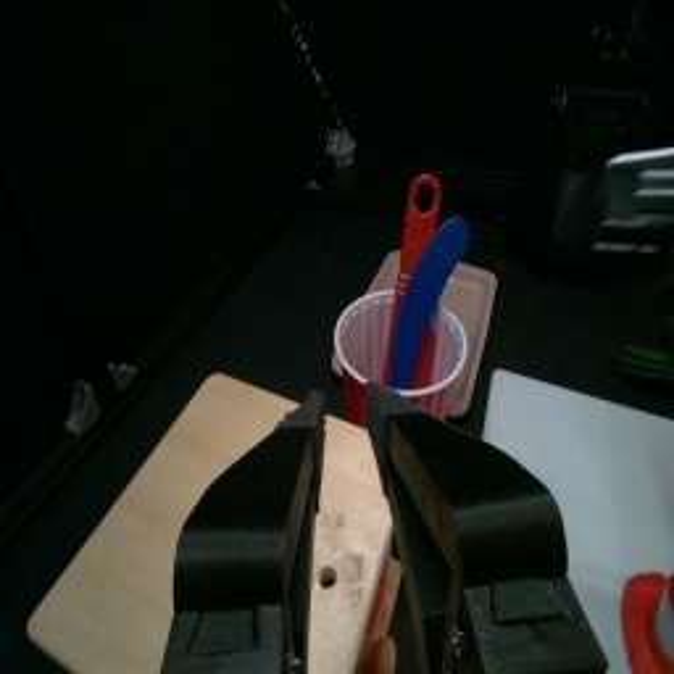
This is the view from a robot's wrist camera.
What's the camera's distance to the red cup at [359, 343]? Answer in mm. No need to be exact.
Depth: 347 mm.
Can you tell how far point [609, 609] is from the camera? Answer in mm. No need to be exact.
Approximately 289 mm.
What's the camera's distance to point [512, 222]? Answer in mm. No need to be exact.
602 mm from the camera.
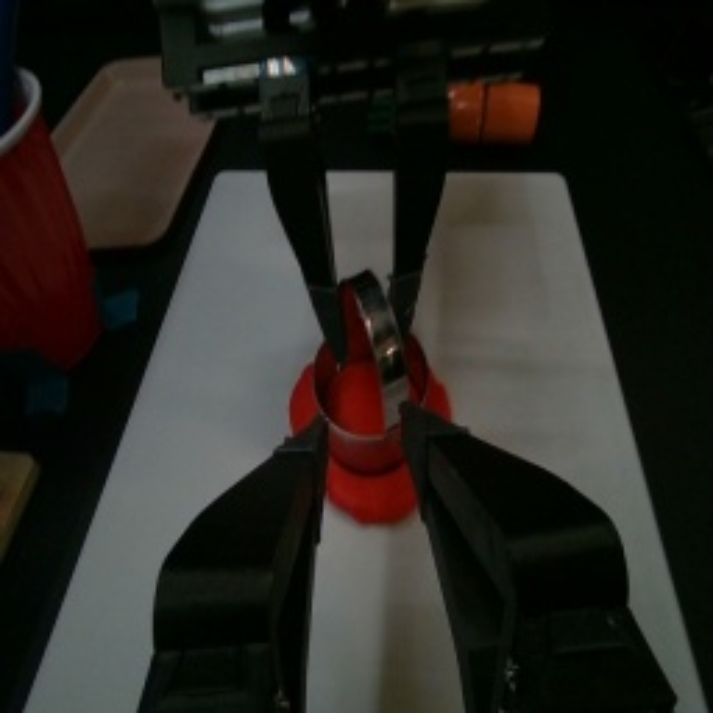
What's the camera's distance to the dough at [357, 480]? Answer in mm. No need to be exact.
Depth: 210 mm.
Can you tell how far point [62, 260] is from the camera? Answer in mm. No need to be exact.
Approximately 225 mm.
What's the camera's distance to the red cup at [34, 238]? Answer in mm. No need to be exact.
207 mm from the camera.
